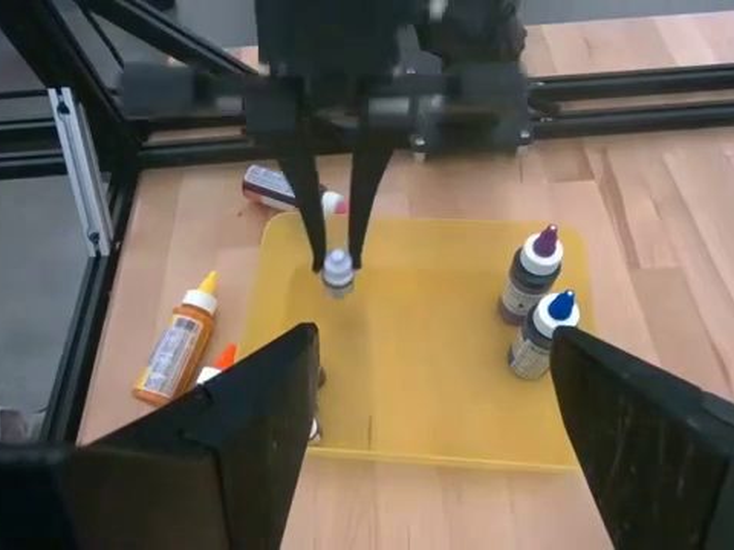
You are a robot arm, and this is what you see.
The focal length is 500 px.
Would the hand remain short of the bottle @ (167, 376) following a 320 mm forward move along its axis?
No.
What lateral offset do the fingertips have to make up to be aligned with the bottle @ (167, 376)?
18.2 cm left.
